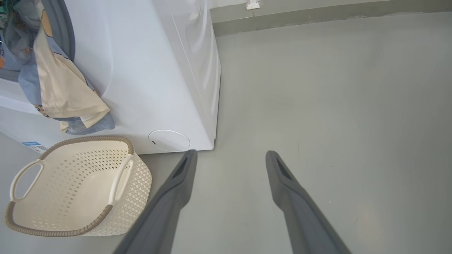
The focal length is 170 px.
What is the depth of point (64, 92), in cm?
27.7
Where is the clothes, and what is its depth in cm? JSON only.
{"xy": [63, 91], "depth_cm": 27.6}
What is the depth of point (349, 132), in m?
0.449
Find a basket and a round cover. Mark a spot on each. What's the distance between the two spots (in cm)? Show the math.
Basket: at (88, 139), depth ~ 42.6 cm
Round cover: at (169, 140), depth ~ 44.1 cm
Offset in the image plane ~ 20.1 cm
Depth offset = 44.1 - 42.6 = 1.5 cm
Total distance = sqrt(offset in the image plane**2 + depth offset**2) = sqrt(20.1**2 + 1.5**2) = 20.2 cm
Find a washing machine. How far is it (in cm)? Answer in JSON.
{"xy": [148, 71], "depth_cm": 28.1}
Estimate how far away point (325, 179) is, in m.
0.390
